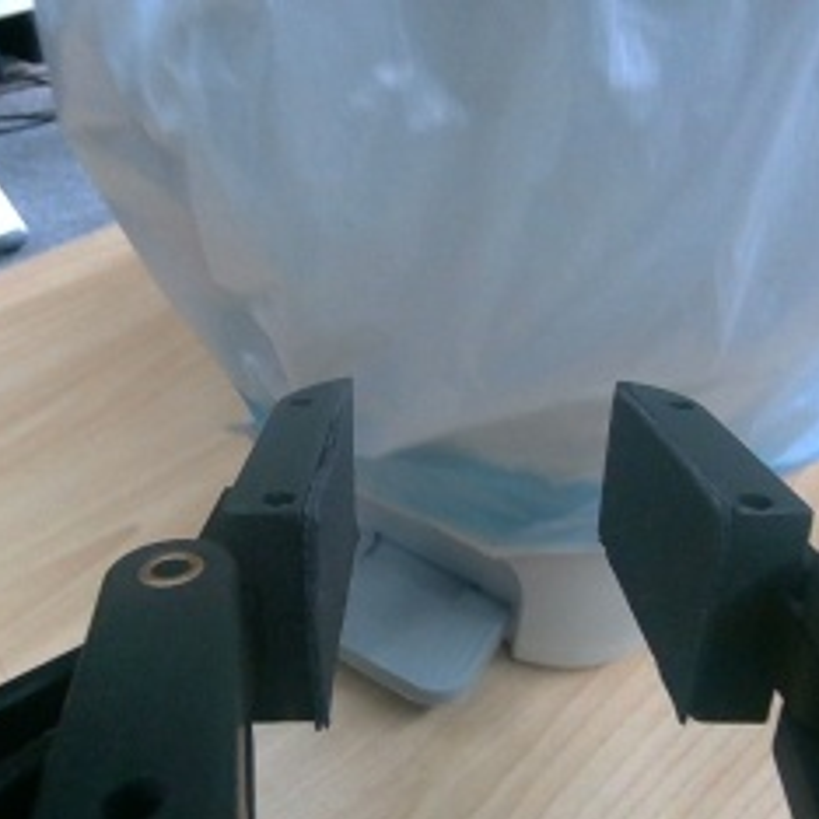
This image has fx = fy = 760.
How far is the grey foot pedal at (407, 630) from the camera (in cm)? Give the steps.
Actual size: about 4.0 cm
Edges: (378, 683), (441, 570)
Size in pixels = sqrt((441 - 378)^2 + (683 - 570)^2) = 129 px
Depth = focal length * actual size / size in pixels = 760 * 4.0 / 129 = 23.6 cm
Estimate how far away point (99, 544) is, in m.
0.289
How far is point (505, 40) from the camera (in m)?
0.092
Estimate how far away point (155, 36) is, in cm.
10.3
